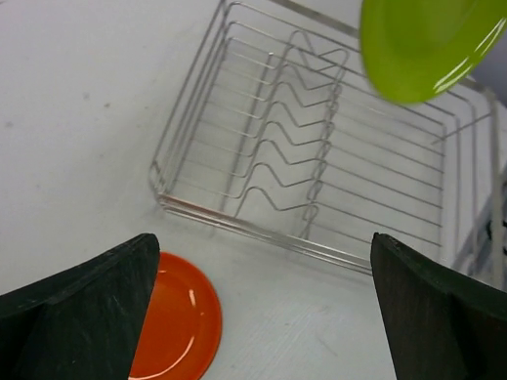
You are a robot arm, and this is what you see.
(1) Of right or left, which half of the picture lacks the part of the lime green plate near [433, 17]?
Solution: left
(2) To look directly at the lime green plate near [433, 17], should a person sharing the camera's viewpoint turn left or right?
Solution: right
